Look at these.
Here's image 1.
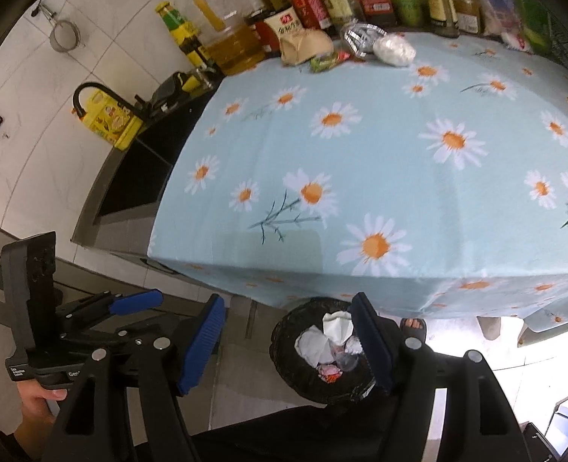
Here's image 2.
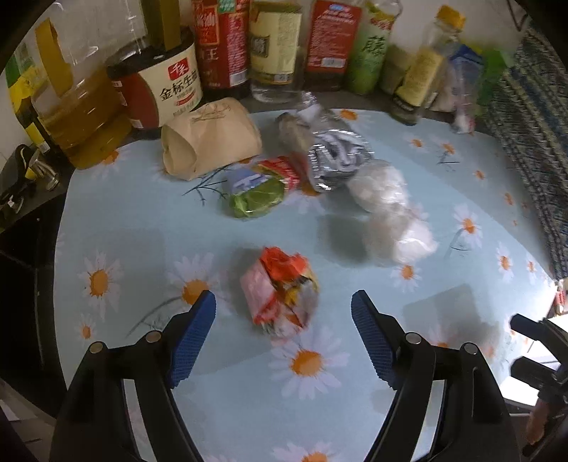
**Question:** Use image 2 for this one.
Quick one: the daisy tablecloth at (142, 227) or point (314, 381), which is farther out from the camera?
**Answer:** The daisy tablecloth at (142, 227).

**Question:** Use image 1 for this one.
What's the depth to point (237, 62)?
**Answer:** 39.6cm.

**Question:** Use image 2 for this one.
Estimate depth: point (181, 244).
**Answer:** 16.7cm.

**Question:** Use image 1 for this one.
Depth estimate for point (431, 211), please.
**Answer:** 15.1cm.

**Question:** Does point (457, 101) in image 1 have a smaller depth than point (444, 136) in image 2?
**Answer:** Yes.

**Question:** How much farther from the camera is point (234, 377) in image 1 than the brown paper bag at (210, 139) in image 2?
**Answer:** 86.0cm.

